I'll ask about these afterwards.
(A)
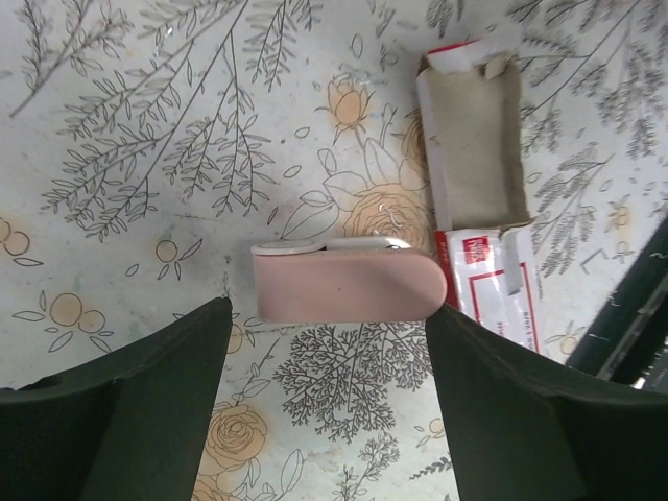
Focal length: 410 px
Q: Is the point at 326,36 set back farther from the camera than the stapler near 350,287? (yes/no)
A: yes
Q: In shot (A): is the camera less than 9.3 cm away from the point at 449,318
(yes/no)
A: no
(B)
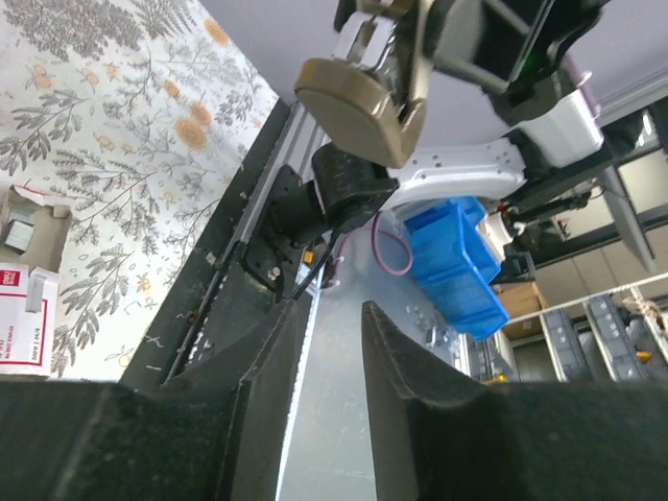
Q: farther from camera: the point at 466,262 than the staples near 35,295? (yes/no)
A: yes
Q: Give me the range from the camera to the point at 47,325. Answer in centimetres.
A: 24.3 cm
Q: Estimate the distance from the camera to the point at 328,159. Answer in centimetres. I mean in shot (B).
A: 41.6 cm
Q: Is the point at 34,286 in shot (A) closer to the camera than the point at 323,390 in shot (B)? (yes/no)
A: yes
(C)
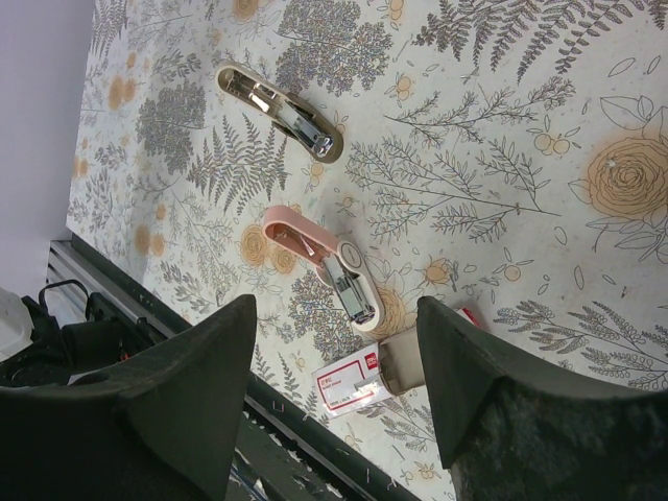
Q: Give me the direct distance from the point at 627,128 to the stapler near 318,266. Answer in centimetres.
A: 20.3 cm
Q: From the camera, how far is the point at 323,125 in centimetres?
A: 32.1 cm
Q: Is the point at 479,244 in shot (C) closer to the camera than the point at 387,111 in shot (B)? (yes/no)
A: no
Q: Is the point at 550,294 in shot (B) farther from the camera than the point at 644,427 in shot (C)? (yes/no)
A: yes
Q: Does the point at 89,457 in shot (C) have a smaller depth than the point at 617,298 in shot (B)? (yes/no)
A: yes
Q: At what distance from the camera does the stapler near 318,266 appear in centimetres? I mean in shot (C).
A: 30.5 cm
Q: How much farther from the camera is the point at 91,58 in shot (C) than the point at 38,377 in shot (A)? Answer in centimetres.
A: 46.4 cm
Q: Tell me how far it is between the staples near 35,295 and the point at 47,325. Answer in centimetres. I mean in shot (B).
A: 2.0 cm
